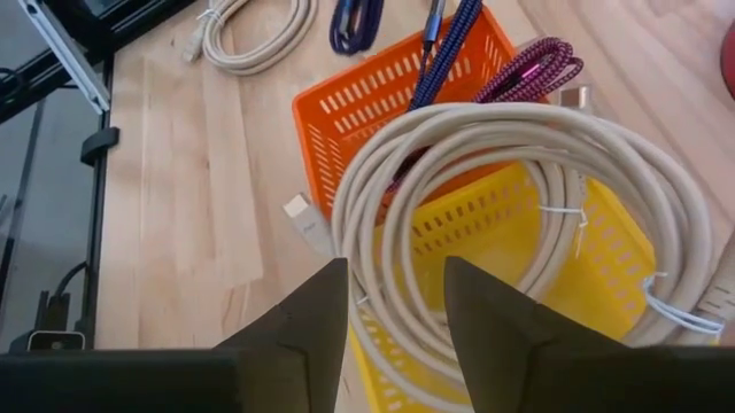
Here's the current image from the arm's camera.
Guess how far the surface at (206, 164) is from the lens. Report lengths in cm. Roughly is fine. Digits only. 38
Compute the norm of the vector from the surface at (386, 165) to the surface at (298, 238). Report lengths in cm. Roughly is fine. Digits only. 15
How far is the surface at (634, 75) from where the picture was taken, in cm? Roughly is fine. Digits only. 25
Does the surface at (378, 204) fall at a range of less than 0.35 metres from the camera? Yes
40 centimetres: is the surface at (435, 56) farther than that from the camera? No
